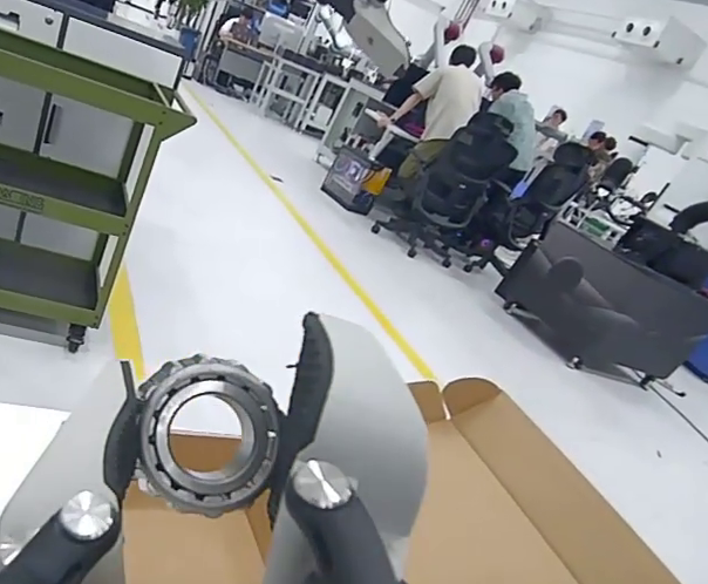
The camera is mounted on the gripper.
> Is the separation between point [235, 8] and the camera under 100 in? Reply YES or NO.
NO
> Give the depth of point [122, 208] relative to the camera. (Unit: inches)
Estimated at 57.0 in.
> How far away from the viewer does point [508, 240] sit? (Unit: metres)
Roughly 4.385 m from the viewpoint.
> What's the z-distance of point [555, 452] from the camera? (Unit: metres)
It's about 0.587 m away.
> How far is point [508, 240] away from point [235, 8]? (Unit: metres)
I get 3.199 m.
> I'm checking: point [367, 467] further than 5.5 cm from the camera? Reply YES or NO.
YES
